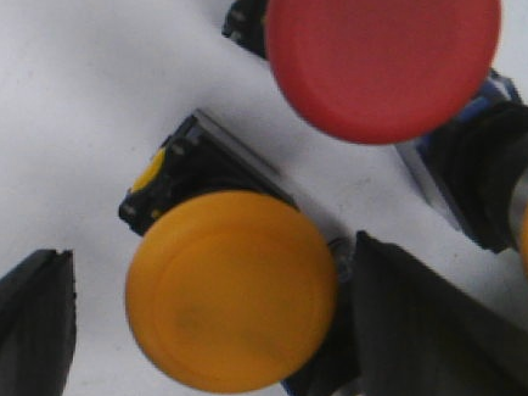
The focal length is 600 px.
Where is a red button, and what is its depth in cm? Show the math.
Location: (383, 17)
Opposite edges: (265, 22), (499, 22)
Span in pixels = 499 - 265 = 234 px
Real span ~ 3.8 cm
Distance from the camera = focal length * real span / span in pixels = 600 * 3.8 / 234 = 9.7 cm
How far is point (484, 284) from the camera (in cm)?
19.4
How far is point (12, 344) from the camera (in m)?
0.09
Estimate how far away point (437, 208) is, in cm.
18.1
